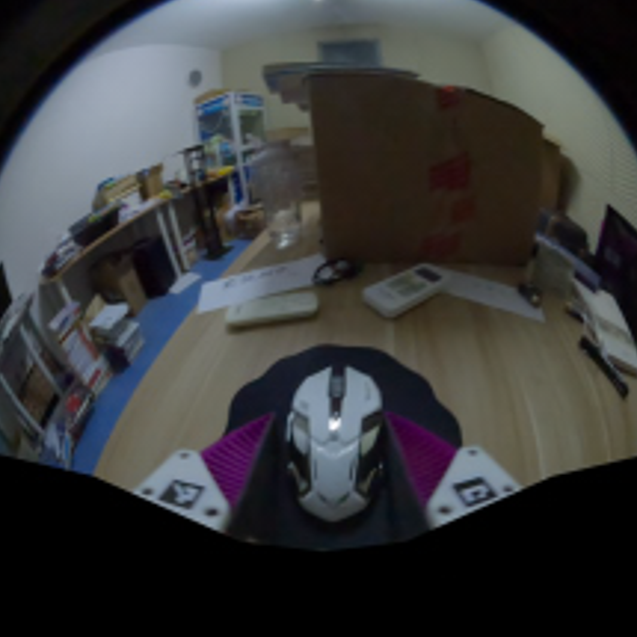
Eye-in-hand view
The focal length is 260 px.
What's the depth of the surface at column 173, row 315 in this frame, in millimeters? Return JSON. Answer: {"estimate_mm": 1606}
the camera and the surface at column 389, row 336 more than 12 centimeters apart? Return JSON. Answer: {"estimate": true}
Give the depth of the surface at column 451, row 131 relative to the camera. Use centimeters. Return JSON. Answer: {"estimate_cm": 25.9}
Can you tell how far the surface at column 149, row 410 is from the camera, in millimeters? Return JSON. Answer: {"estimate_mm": 227}
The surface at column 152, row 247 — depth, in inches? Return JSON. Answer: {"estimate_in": 66.2}
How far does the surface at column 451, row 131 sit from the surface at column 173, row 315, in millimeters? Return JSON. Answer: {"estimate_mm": 1822}
